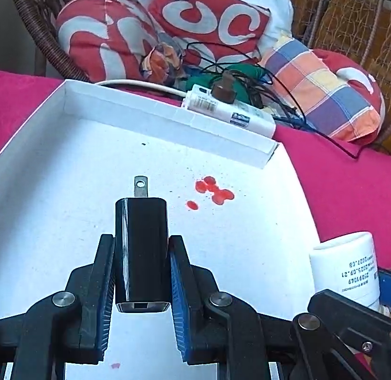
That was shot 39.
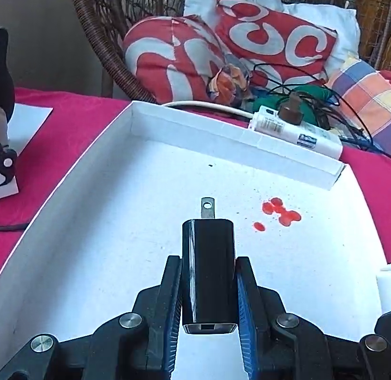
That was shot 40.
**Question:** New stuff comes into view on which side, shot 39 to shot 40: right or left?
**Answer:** Left.

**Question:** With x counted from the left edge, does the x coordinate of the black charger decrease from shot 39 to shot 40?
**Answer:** No.

